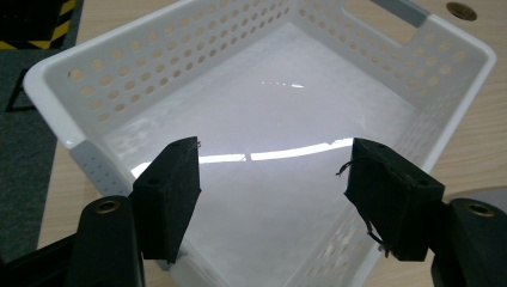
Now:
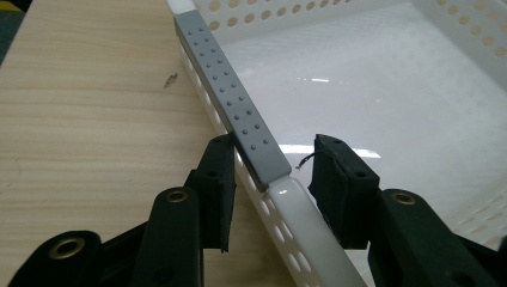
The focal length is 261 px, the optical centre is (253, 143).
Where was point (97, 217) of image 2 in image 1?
hidden
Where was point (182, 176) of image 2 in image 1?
hidden
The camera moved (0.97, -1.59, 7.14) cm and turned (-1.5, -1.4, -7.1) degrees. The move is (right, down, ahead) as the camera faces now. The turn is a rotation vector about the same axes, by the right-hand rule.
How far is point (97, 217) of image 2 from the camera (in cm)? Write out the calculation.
Same point in image 1: hidden, so can't triangulate
Depth by eye ≈ 15.0 cm
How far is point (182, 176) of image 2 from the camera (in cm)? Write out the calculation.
Same point in image 1: hidden, so can't triangulate
Depth by eye ≈ 16.8 cm
